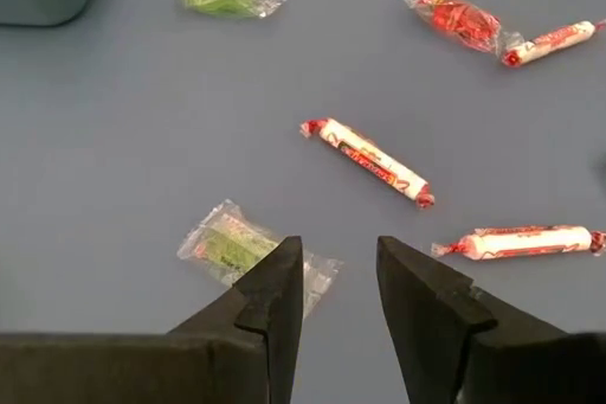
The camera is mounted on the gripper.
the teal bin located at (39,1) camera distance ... 8.8 inches
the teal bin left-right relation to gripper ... left
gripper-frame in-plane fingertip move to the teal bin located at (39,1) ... 6.6 inches to the left, 3.4 inches up
